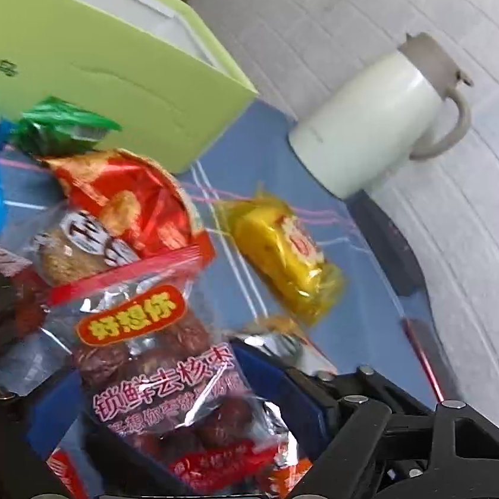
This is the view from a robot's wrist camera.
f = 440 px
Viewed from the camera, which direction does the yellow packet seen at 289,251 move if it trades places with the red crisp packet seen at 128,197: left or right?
Left
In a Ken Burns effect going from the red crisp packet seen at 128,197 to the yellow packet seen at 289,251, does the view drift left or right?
Right
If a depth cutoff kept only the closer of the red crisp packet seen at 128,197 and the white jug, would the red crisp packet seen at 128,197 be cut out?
No
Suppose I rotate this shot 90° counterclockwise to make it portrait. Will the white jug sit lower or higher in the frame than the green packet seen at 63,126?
Higher
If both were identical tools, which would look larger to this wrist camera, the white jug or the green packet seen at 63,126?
The green packet
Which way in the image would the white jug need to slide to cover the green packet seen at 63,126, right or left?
Left
